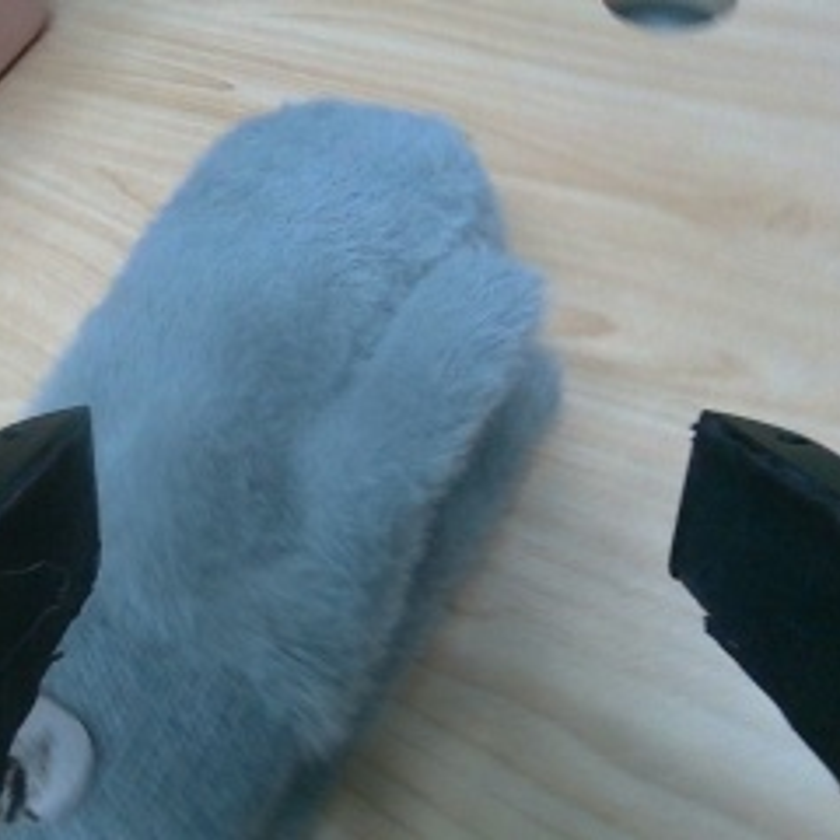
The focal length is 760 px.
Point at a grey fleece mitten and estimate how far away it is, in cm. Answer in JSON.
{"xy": [309, 372], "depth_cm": 17.7}
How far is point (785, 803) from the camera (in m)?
0.158
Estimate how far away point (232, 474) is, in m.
0.172
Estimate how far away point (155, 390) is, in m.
0.185
